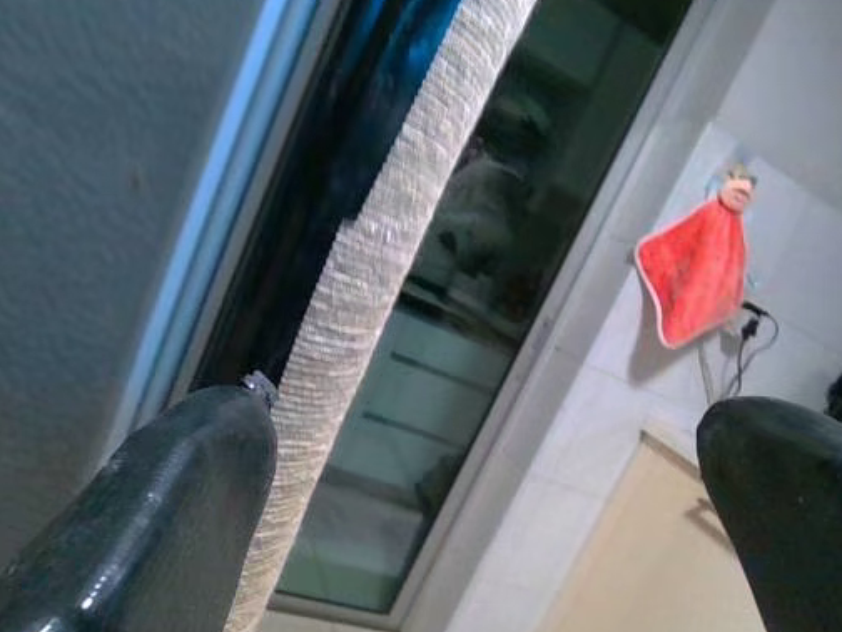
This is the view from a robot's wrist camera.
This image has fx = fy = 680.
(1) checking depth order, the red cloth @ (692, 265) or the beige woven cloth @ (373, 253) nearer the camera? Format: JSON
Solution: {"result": "beige woven cloth"}
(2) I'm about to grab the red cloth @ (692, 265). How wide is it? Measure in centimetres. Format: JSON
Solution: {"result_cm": 17.1}
